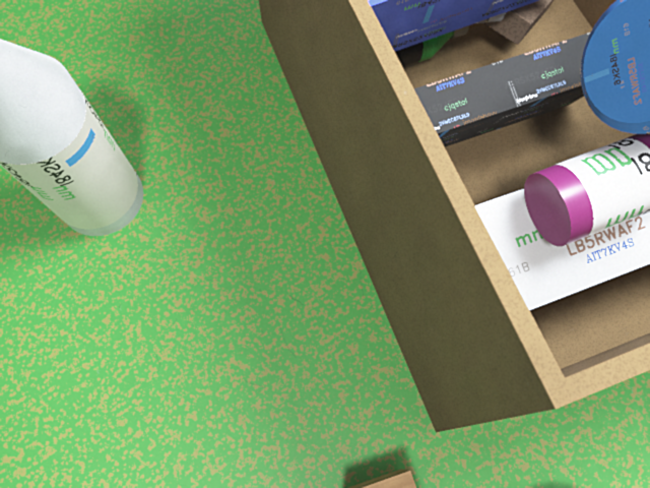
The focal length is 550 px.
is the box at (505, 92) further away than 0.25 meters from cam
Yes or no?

Yes.

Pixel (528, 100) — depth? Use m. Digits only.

0.397

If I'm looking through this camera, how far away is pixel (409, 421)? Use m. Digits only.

0.396

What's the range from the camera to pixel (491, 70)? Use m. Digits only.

0.396

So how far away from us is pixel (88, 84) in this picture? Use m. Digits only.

0.502

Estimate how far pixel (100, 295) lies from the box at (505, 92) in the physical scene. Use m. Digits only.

0.344

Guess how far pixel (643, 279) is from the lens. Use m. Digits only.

0.431

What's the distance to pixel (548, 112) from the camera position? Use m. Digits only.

0.487

